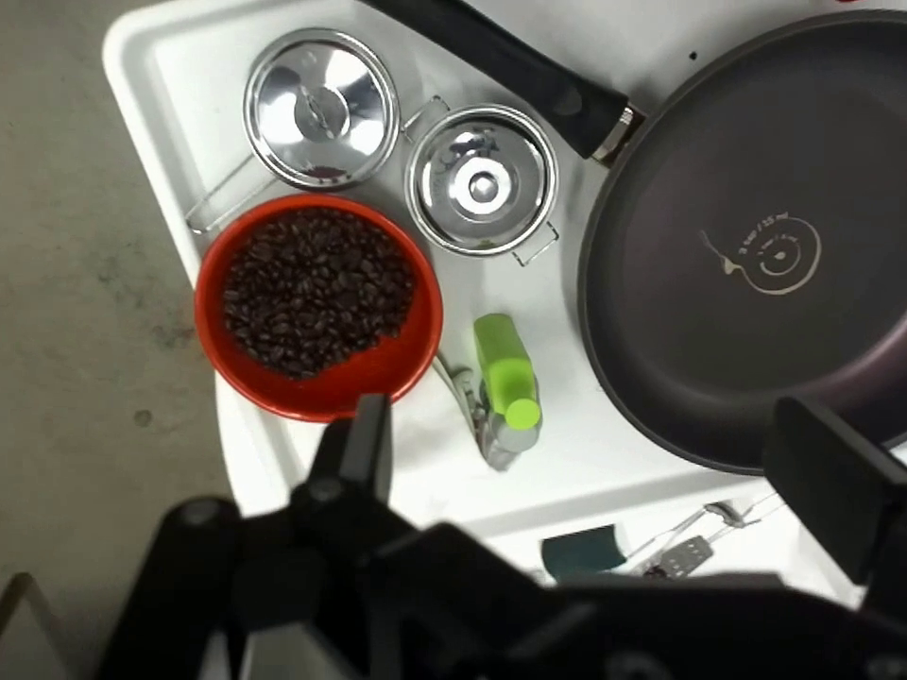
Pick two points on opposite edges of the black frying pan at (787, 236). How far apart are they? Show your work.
Physical size ≈ 27.2 cm
Opposite edges: (698, 462), (709, 66)
Size in the image = √((709 − 698)² + (462 − 66)²) = 396 px
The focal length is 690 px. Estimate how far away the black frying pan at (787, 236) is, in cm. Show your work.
Depth = focal length × physical size ÷ size in the image = 690 × 27.2 ÷ 396 = 47.4 cm
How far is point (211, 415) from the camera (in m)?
1.404
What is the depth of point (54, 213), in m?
1.237
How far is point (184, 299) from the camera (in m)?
1.307
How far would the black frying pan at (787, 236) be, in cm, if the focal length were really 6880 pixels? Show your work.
Depth = focal length × physical size ÷ size in the image = 6880 × 27.2 ÷ 396 = 472.6 cm
